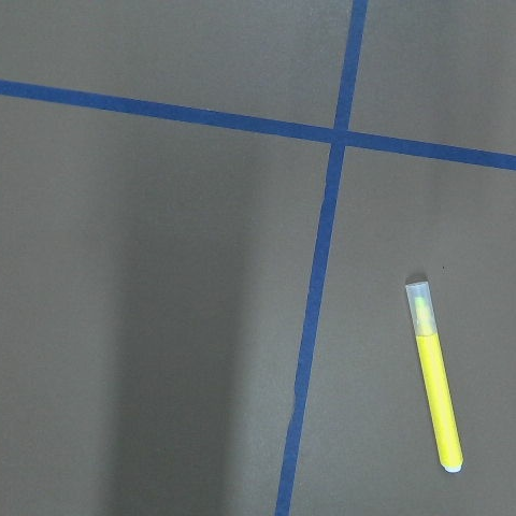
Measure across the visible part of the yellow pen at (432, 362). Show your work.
True size ~ 13.9 cm
Endpoints: (416, 282), (454, 472)
Apparent size = sqrt((454 - 416)**2 + (472 - 282)**2) = 194 px
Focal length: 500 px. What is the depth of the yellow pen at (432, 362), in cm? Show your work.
Distance = focal length * true size / apparent size = 500 * 13.9 / 194 = 35.8 cm
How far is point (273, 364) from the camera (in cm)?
35.3
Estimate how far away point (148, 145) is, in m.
0.343
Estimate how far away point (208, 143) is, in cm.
34.3
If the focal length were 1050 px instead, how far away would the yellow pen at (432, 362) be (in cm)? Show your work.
Distance = focal length * true size / apparent size = 1050 * 13.9 / 194 = 75.2 cm
